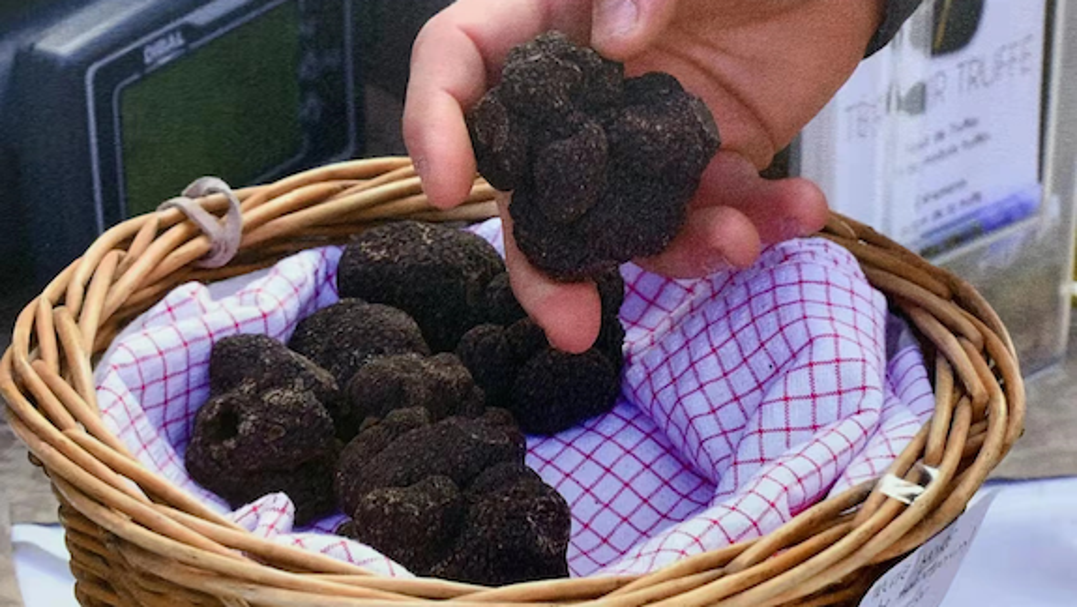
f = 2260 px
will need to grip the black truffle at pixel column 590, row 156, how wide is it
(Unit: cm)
6.3 cm

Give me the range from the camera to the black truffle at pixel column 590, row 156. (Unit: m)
0.609 m

